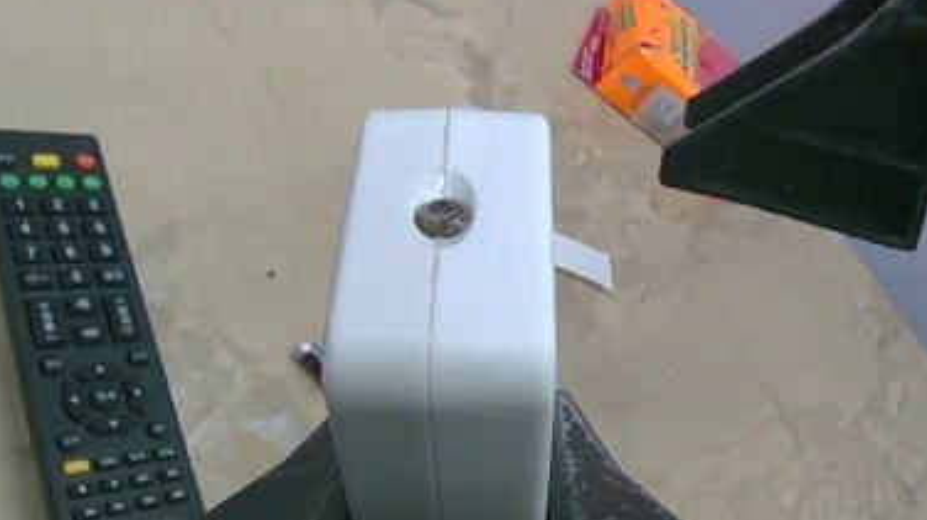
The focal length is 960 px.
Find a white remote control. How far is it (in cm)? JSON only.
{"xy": [449, 368], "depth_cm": 7.7}
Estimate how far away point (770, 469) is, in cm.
55.1
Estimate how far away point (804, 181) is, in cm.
29.3
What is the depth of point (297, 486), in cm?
10.1
